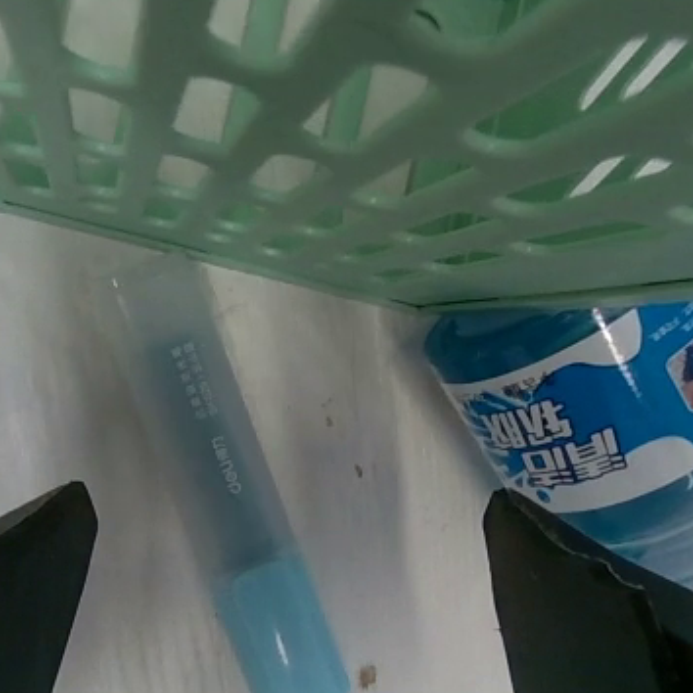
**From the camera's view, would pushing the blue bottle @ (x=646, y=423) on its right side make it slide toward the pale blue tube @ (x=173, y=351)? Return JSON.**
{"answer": "yes"}

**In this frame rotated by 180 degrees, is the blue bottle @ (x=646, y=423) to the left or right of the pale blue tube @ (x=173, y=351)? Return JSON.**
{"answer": "left"}

